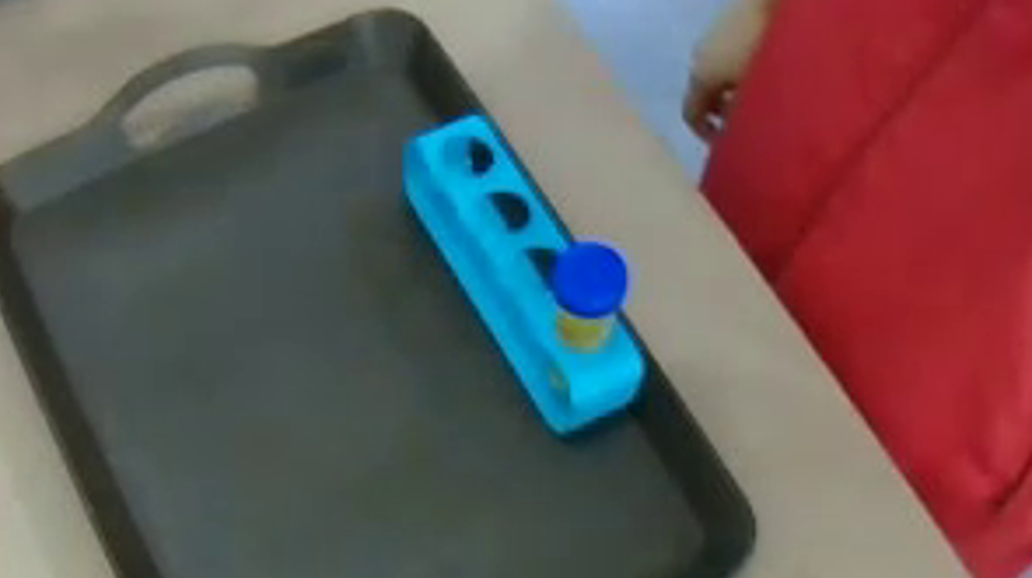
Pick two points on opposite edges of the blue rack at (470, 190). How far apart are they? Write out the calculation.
Real size ≈ 17.5 cm
Edge pixels: (435, 130), (611, 413)
Size in the image = sqrt((611 - 435)^2 + (413 - 130)^2) = 333 px
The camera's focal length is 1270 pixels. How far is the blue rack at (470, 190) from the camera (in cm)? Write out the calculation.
Depth = focal length * real size / size in the image = 1270 * 17.5 / 333 = 66.7 cm
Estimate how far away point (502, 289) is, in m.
0.625
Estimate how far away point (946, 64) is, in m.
0.562
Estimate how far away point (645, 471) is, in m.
0.646
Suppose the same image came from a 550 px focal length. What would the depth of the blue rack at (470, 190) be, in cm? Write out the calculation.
Depth = focal length * real size / size in the image = 550 * 17.5 / 333 = 28.9 cm
